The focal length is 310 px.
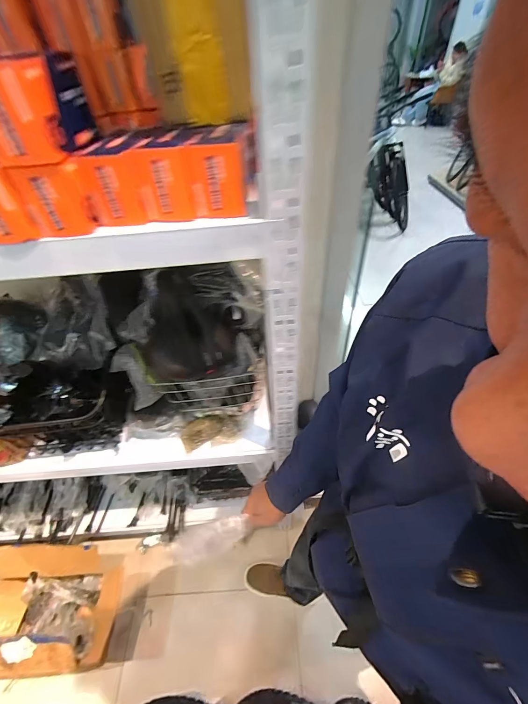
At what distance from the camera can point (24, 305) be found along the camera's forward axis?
2.401 ft

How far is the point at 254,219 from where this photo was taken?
36.8 centimetres

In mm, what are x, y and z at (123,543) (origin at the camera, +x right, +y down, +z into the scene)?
(-569, 777, 1260)

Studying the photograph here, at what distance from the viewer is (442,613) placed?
0.774ft

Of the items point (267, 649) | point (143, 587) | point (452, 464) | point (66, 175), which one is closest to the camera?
point (452, 464)

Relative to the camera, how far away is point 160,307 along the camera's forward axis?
672 mm

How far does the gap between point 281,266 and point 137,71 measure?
15.37 inches

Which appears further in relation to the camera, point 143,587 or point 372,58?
point 143,587

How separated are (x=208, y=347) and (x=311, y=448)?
0.297 m

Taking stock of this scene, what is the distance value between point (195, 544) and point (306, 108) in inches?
27.50

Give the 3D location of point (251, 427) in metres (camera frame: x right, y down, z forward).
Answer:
(-0.034, 0.200, 0.829)

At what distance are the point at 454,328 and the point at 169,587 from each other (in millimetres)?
1405

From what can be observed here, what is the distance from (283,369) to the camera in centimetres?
56.6

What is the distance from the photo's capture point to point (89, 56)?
48.2 centimetres

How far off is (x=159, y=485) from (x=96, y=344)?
72.2 cm

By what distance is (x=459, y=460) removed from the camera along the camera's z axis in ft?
0.676

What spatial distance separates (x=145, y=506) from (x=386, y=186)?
107.20 inches

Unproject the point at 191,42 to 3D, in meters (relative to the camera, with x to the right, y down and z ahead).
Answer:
(-0.075, -0.320, 0.321)

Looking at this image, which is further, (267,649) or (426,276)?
(267,649)

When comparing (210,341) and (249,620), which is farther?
(249,620)

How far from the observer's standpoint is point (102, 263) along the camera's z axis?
394 mm

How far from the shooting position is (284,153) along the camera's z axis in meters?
0.318

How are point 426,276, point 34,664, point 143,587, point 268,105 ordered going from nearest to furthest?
point 426,276 < point 268,105 < point 34,664 < point 143,587
